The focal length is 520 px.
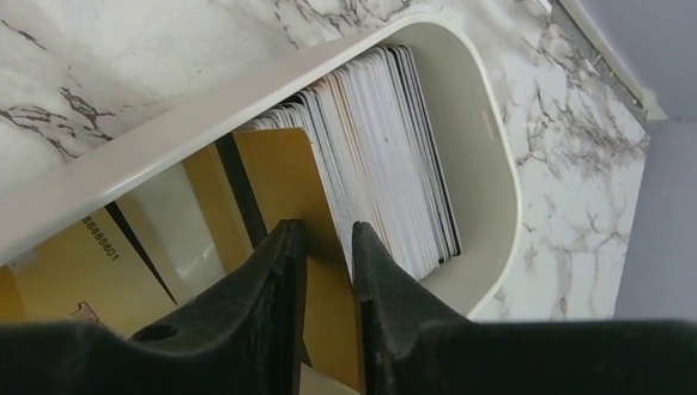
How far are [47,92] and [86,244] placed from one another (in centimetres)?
5.0

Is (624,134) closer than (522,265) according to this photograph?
No

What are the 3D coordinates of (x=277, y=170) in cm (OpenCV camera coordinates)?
(-2.0, -0.8, 15.0)

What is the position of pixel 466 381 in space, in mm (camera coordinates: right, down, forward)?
(7, 11, 32)

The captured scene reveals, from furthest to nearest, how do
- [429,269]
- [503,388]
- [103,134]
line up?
[429,269], [103,134], [503,388]

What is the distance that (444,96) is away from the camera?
0.196 metres

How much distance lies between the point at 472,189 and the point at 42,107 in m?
0.156

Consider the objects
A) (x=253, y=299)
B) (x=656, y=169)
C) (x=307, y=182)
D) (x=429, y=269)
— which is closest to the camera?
(x=253, y=299)

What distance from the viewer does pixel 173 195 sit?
0.614 feet

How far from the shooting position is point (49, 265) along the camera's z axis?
16.2cm

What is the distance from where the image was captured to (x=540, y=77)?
347 mm

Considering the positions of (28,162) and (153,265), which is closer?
(28,162)

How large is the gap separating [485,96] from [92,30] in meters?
0.140

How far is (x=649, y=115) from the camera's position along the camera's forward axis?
1.576 ft

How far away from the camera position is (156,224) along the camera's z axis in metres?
0.184

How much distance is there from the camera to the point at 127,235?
177 mm

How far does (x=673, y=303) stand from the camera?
44.4cm

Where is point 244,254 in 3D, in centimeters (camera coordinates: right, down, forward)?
(-3.7, 2.0, 18.5)

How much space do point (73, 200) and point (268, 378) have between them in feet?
0.219

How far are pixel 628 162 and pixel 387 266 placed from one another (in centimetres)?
40.9

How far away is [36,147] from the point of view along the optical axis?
162mm

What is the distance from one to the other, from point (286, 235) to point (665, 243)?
450mm
